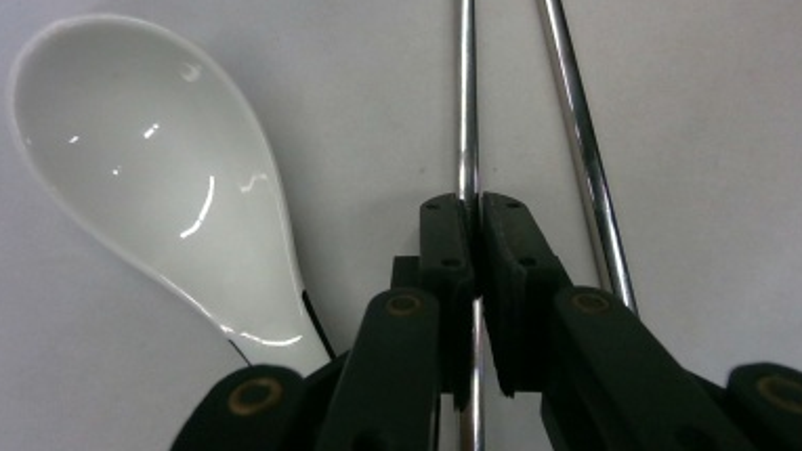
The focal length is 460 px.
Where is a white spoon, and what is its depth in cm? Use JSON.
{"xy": [143, 143], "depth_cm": 10.2}
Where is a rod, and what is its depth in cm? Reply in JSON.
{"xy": [572, 99], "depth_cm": 11.4}
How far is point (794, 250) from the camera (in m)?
0.119
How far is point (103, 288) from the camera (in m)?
0.105
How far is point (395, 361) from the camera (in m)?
0.057
